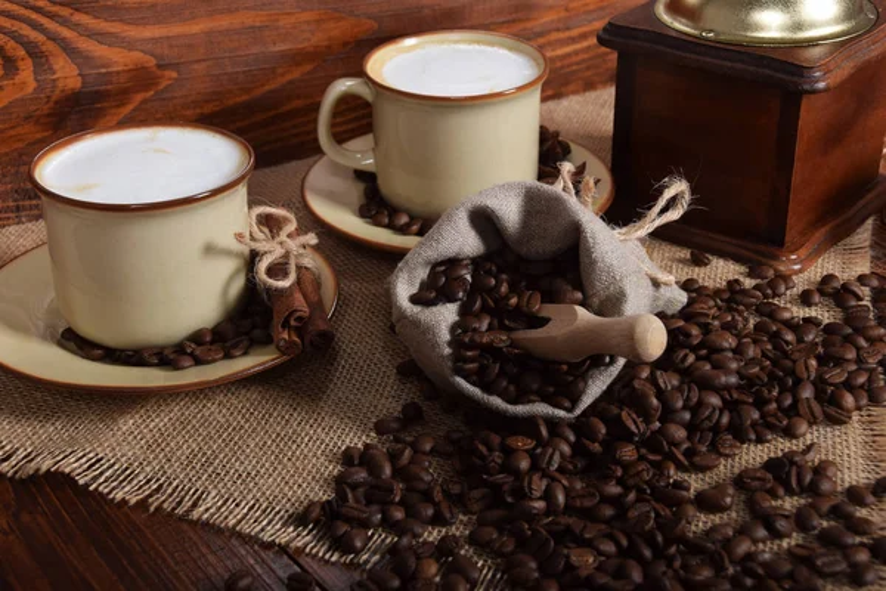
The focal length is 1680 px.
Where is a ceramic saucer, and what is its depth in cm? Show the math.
Pixel: (349, 195)
Opposite edges: (307, 204), (612, 180)
Span in the image = √((612 − 307)² + (204 − 180)²) = 306 px
Actual span ≈ 14.7 cm
Depth = focal length × actual span / span in the image = 1680 × 14.7 / 306 = 80.7 cm
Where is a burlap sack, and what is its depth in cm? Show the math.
Pixel: (533, 240)
Opposite edges: (392, 296), (648, 260)
Span in the image = √((648 − 392)² + (296 − 260)²) = 259 px
Actual span ≈ 10.6 cm
Depth = focal length × actual span / span in the image = 1680 × 10.6 / 259 = 68.8 cm
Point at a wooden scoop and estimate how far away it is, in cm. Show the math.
Pixel: (592, 336)
Opposite edges: (510, 334), (666, 337)
Span in the image = √((666 − 510)² + (337 − 334)²) = 156 px
Actual span ≈ 6.1 cm
Depth = focal length × actual span / span in the image = 1680 × 6.1 / 156 = 65.7 cm
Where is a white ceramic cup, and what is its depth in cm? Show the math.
Pixel: (442, 129)
Opposite edges: (321, 138), (536, 123)
Span in the image = √((536 − 321)² + (138 − 123)²) = 216 px
Actual span ≈ 10.0 cm
Depth = focal length × actual span / span in the image = 1680 × 10.0 / 216 = 77.8 cm
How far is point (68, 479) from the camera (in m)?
0.666
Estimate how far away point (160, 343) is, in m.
0.698
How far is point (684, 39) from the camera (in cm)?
77.2
